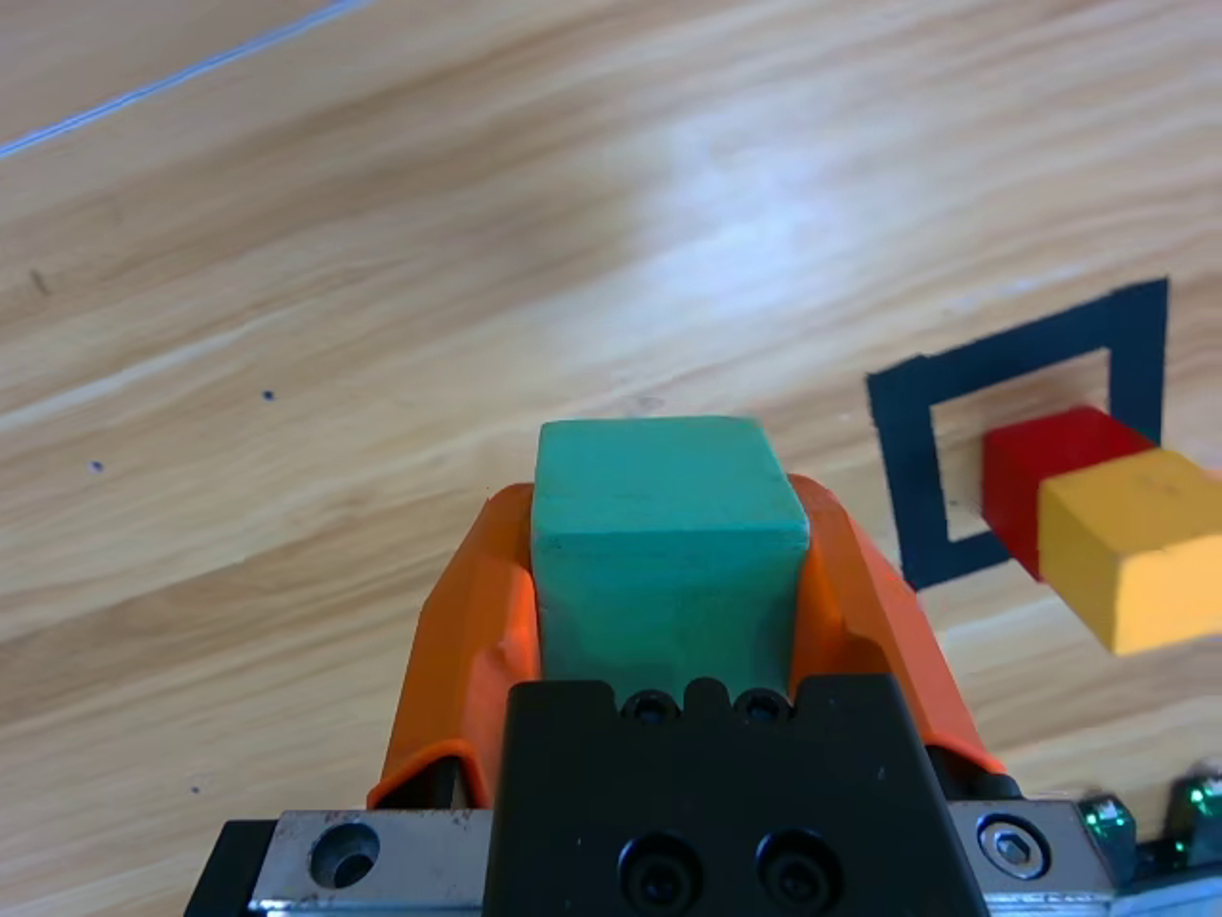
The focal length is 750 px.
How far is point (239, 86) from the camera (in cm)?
20.1
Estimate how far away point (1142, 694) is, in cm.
34.6
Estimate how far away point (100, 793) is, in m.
0.332
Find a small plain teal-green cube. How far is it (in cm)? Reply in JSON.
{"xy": [669, 520], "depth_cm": 11.0}
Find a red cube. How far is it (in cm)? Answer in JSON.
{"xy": [1028, 453], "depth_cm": 25.2}
